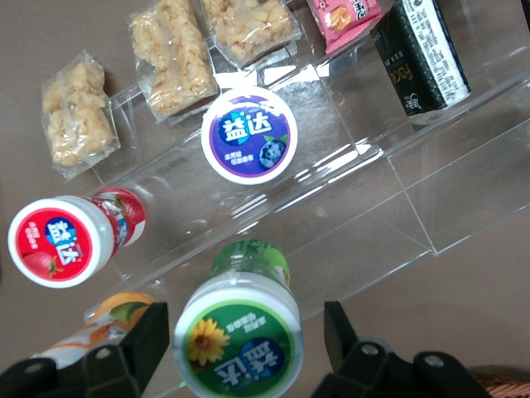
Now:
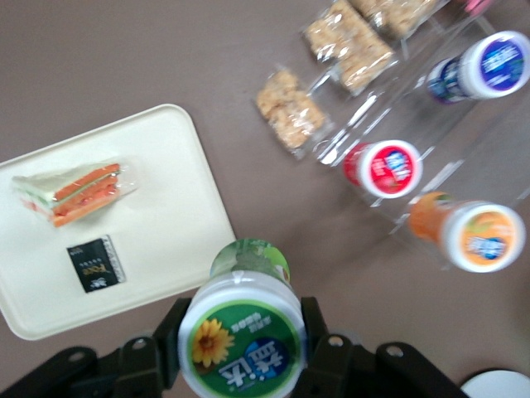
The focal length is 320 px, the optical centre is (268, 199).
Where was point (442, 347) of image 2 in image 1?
out of view
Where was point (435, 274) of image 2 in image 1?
hidden
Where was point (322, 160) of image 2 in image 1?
hidden
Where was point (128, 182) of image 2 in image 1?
out of view
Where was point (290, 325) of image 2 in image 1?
moved
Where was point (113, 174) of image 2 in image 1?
out of view
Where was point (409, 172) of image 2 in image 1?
[78, 255]
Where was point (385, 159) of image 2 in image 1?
[43, 226]
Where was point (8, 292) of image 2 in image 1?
out of view
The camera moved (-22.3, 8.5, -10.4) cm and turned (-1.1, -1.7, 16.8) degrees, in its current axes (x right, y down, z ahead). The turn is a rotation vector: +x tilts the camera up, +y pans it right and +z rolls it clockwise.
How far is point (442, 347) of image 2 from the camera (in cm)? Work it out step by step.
Match in image 1: out of view, so can't triangulate
Depth: about 51.0 cm
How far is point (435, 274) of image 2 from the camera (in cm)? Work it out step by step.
Match in image 1: hidden, so can't triangulate
Depth: about 49.1 cm
